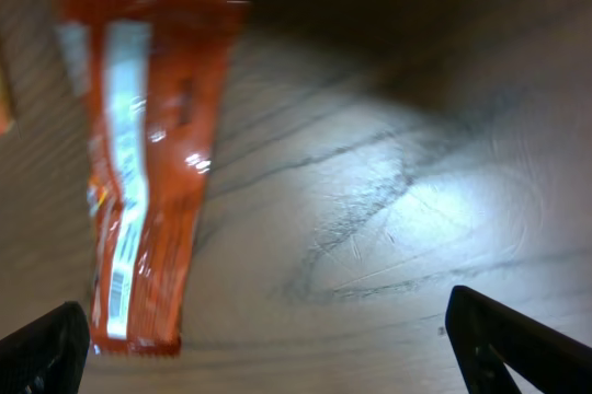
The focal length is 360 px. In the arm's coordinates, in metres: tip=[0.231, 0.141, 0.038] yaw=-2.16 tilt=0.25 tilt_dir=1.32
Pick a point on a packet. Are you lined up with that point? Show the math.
Packet: pixel (158, 39)
Spot straight below the gripper: (291, 221)
Error right in the image ≈ -0.046 m
Error up in the image ≈ 0.065 m
Image right, in the arm's axes = (cos(yaw), sin(yaw)) = (cos(-2.16), sin(-2.16)) = (-0.556, -0.831)
Image up, in the arm's axes = (-sin(yaw), cos(yaw)) = (0.831, -0.556)
Move = error right * image right + error up * image up = -0.046 * (-0.556, -0.831) + 0.065 * (0.831, -0.556) = (0.080, 0.002) m
Goal = tip + move = (0.231, 0.141) + (0.080, 0.002) = (0.311, 0.143) m
Distance to move = sqrt(0.080^2 + 0.002^2) = 0.080 m
Lined up (within 0.02 m)? 0.080 >= 0.02, so no
